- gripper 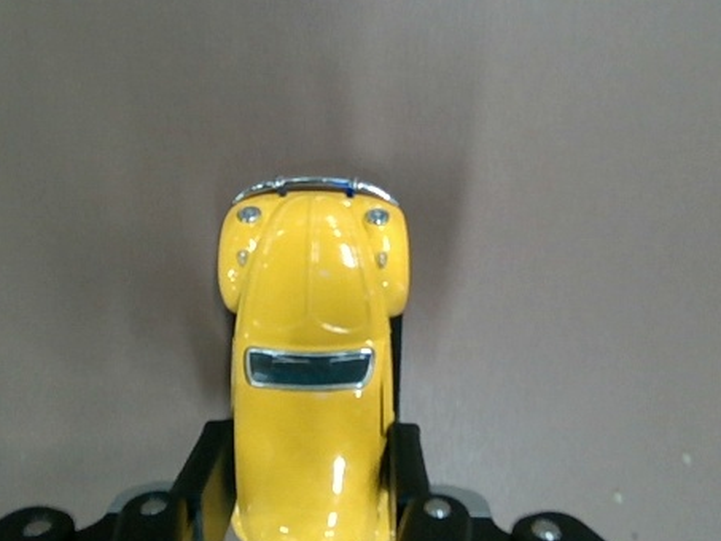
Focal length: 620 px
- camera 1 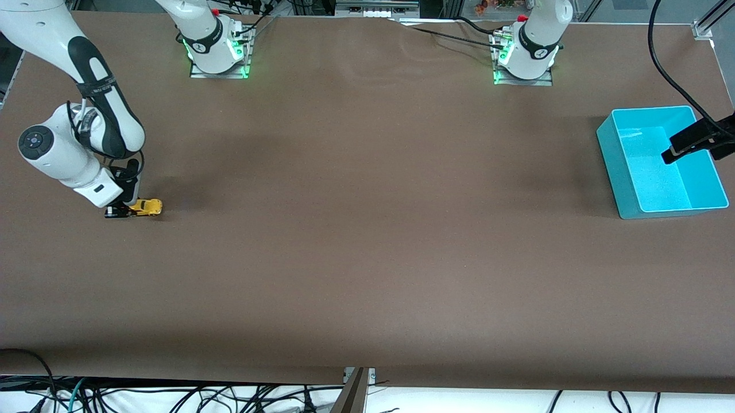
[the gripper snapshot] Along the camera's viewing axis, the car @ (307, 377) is 5.5 in out.
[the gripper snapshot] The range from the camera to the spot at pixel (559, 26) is 6.1 in.
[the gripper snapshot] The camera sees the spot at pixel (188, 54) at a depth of 6.0 in.
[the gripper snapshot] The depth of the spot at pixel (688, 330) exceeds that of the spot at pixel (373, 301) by 1.4 in.
